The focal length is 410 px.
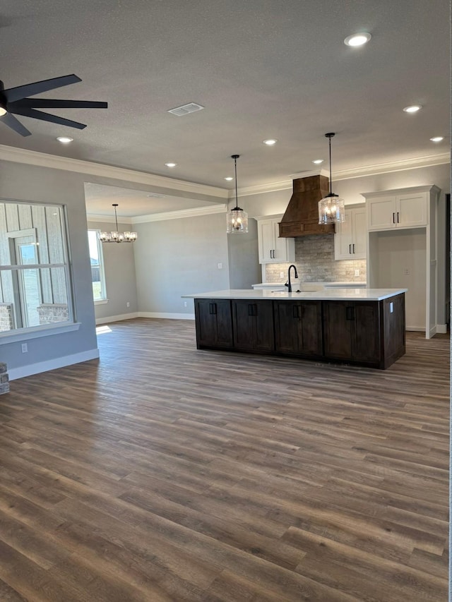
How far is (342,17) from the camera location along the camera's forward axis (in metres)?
2.62

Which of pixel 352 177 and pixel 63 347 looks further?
pixel 352 177

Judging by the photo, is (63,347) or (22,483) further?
(63,347)

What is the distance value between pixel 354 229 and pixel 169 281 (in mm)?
5000

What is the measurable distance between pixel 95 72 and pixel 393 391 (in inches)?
151

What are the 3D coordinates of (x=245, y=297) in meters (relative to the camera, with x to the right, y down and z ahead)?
(0.27, -0.05, 5.79)

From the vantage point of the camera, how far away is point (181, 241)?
33.7 ft

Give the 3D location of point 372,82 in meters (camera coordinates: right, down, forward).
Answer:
(1.27, -1.90, 3.59)

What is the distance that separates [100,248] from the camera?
10.3 metres

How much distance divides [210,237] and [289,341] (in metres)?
4.85

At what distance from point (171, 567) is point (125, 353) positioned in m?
4.96

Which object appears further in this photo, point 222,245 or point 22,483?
point 222,245

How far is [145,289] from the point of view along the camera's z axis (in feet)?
36.6

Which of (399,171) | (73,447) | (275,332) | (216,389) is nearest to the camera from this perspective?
(73,447)

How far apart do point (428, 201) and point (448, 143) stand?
838mm

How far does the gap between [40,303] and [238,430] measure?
369cm

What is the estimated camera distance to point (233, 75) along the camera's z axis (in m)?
3.35

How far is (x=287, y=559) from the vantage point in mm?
1863

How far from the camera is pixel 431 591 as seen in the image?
64.8 inches

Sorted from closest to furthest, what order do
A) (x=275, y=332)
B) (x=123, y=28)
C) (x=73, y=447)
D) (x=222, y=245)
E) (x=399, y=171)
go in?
(x=123, y=28)
(x=73, y=447)
(x=275, y=332)
(x=399, y=171)
(x=222, y=245)

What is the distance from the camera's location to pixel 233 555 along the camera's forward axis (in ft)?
6.27

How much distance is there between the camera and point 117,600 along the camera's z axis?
5.49 feet

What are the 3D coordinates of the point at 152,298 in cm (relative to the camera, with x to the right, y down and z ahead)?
(-197, -6, 1106)
